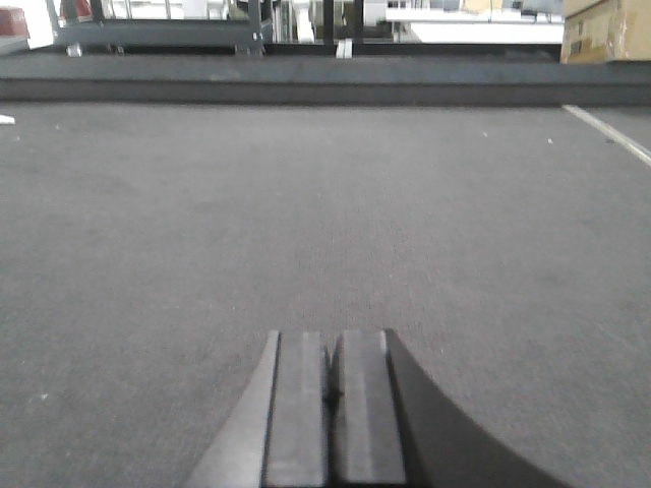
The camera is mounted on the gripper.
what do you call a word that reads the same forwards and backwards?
a palindrome
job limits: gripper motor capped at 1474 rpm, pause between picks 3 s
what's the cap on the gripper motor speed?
1474 rpm
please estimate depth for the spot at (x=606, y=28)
0.904m
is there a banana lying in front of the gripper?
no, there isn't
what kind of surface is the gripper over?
a flat, dark grey surface
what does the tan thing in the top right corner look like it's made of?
cardboard
